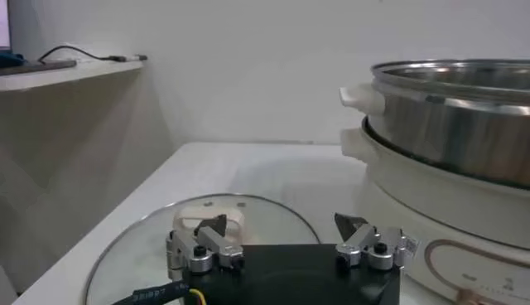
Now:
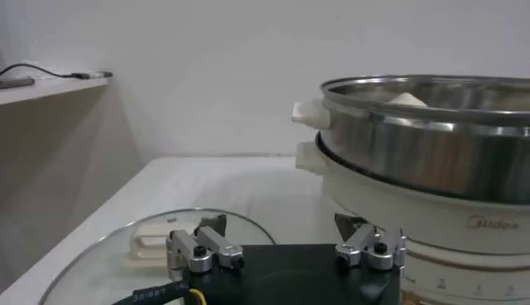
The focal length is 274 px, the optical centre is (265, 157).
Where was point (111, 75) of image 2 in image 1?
[146, 58]
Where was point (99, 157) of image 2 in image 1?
[133, 140]
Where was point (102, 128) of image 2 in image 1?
[136, 112]
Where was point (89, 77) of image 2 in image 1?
[125, 60]
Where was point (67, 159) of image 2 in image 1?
[103, 141]
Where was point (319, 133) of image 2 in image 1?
[366, 119]
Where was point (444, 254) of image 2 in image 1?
[512, 252]
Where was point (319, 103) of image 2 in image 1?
[370, 86]
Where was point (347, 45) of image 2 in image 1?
[389, 27]
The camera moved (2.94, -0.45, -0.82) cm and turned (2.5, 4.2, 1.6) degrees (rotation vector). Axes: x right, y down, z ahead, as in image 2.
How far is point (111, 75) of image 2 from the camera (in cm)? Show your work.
In image 1: (146, 58)
Lens distortion: small
Without the rotation = (146, 58) rotated by (-2.5, -4.2, -1.6) degrees = (121, 72)
Parallax in x = 121 − 111 = 10 px
Pixels from centre = 121 − 265 = -144 px
Depth = (focal length × move right − pixels from centre × move ahead) ÷ parallax = (274 × 2.94 − (-144) × (-0.82)) ÷ 10 = (805.56 − 118.08) ÷ 10 = 687.48 ÷ 10 = 68.7 cm
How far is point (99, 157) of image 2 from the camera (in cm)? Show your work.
In image 1: (133, 140)
Lens distortion: small
Without the rotation = (133, 140) rotated by (-2.5, -4.2, -1.6) degrees = (107, 156)
Parallax in x = 107 − 99 = 8 px, too small to triangulate
Depth ≈ 77.5 cm
